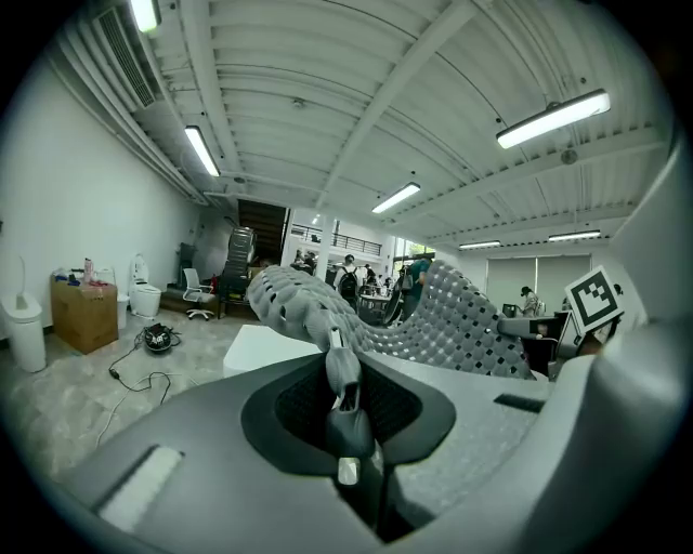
Find the distance between the surface at 468,214 and the camera. I need it in m. A rough figure will do.
3.0 meters

What distance is the surface at 276,162 from the camera at (m)? A rough figure will do.
2.3 meters

How much distance lies between the surface at 226,329 and the surface at 369,136, point to point (m)? A rough figure will do.
3.5 meters

